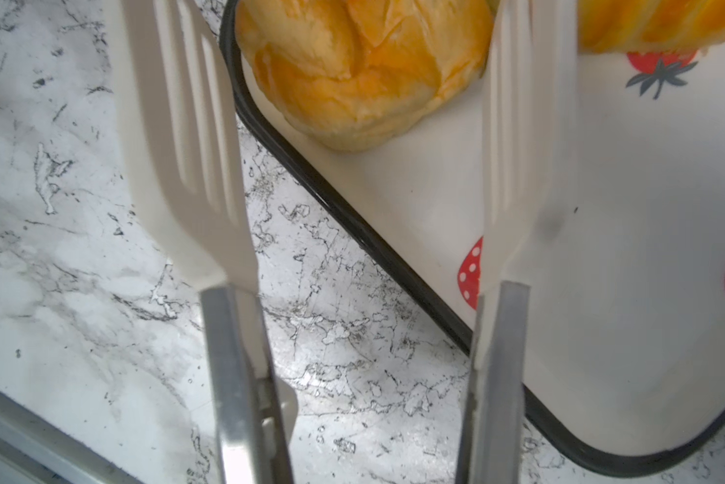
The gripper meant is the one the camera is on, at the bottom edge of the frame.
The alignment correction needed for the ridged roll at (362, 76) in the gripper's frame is 13 millimetres left and 97 millimetres up.
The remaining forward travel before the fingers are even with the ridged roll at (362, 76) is 64 millimetres.
